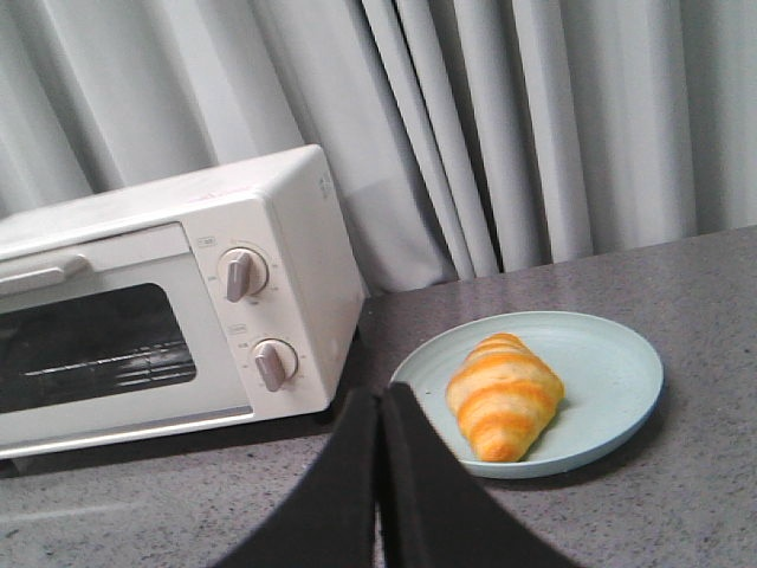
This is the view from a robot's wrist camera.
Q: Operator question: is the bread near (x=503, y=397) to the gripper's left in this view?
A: No.
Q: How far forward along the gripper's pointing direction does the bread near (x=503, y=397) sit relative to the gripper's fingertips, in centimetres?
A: 23.7 cm.
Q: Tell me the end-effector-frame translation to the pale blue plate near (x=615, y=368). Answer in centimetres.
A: Right: 18.1 cm, down: 15.5 cm, forward: 29.0 cm.
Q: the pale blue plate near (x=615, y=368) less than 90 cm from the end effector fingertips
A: Yes.
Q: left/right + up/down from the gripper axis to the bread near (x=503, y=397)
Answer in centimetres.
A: Right: 8.4 cm, down: 14.6 cm.
